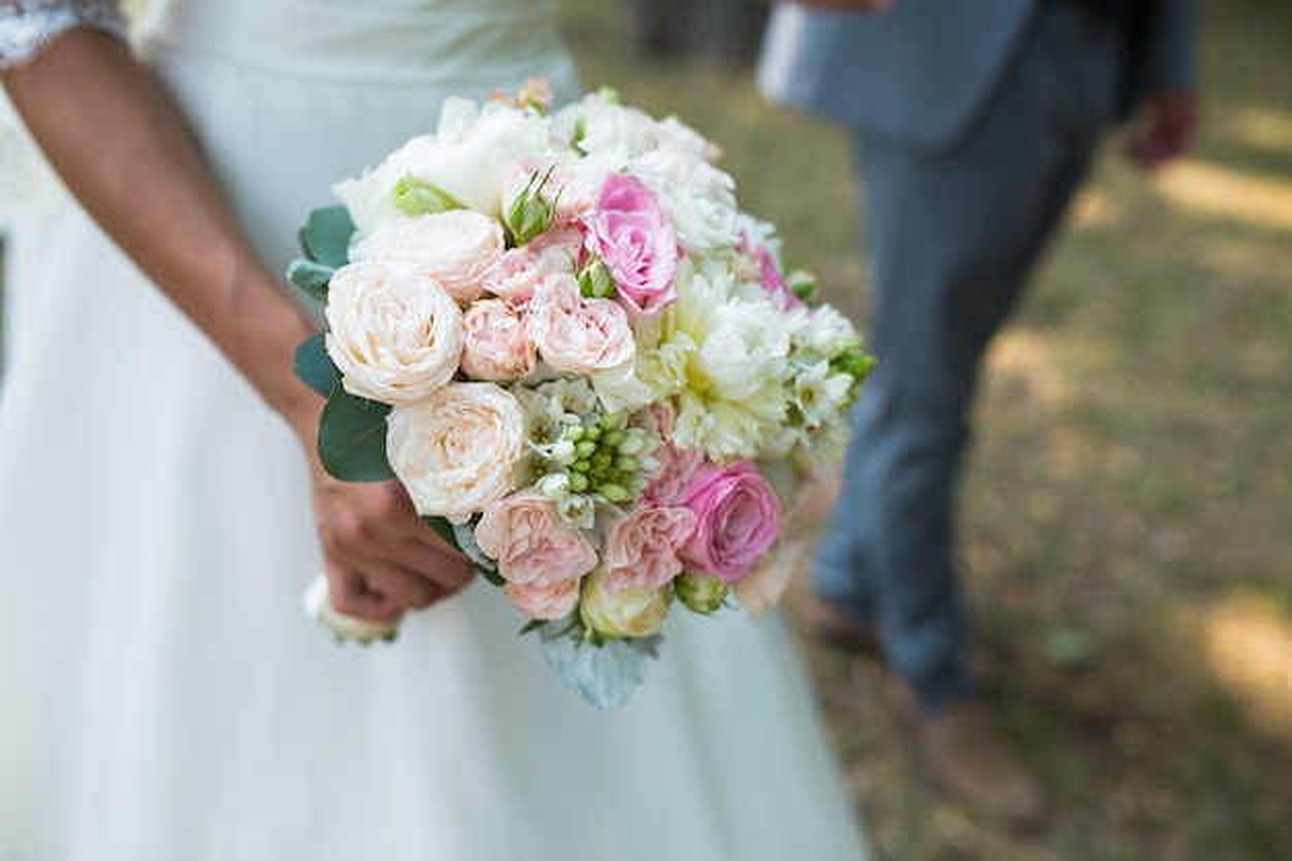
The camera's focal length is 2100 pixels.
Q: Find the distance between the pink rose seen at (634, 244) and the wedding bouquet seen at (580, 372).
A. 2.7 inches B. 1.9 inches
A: A.
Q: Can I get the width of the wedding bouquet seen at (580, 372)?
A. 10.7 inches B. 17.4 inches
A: A.
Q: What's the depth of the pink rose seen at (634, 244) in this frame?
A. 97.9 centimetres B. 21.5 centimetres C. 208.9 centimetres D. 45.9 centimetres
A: A.
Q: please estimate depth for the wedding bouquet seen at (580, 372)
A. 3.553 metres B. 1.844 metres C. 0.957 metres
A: C.
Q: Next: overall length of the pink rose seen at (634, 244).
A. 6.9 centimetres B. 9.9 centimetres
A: A.
